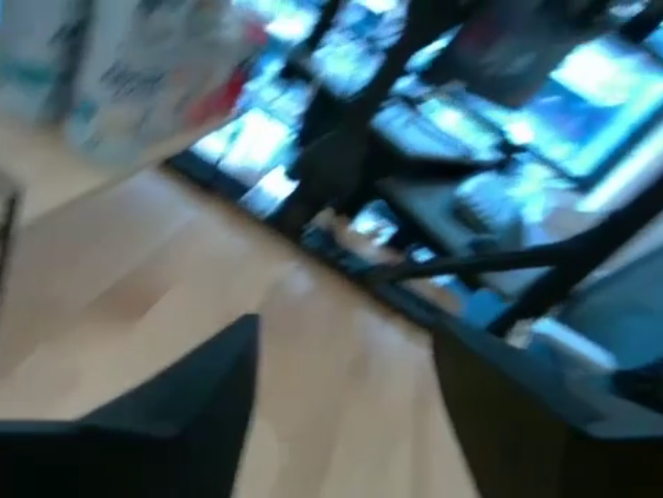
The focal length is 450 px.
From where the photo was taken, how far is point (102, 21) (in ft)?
0.940

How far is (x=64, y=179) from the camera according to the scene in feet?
1.024

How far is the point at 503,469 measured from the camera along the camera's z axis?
0.253 feet

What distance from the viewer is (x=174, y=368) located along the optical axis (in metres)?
0.074

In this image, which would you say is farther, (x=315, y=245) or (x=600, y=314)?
(x=600, y=314)

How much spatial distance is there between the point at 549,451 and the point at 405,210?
34.03 inches

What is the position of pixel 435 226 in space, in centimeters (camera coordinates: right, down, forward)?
(20.5, -4.5, 90.3)

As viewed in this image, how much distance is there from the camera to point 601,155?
335.6 cm

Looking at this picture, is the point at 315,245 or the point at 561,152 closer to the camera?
the point at 315,245

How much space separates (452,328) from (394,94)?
0.558 m

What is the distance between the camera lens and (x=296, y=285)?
0.621 meters

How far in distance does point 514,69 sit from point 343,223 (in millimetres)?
567

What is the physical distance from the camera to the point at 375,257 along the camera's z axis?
77.3cm

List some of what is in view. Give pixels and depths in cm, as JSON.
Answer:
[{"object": "cans", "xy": [113, 69], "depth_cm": 29.7}]

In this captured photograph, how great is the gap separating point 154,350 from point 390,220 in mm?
619

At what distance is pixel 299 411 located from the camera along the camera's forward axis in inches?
18.16

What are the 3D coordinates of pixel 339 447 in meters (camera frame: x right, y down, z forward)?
(0.007, 0.203, 0.456)
